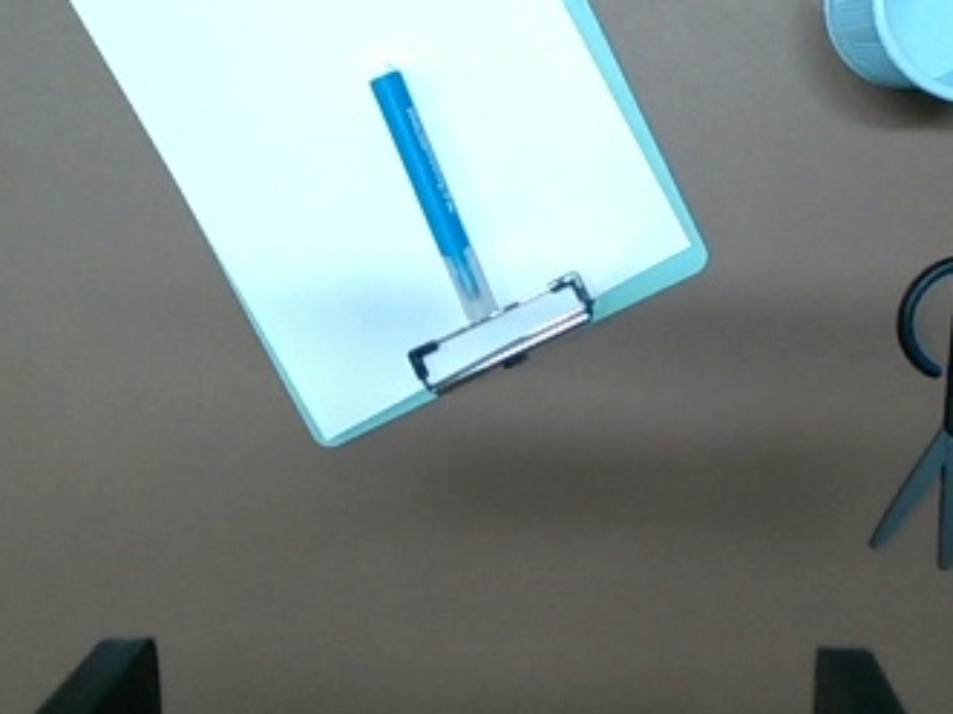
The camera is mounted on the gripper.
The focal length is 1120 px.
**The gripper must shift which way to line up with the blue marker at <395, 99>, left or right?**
left

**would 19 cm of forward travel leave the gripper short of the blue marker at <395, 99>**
yes

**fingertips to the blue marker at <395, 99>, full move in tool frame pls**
left 7.0 cm, up 9.8 cm and forward 38.6 cm

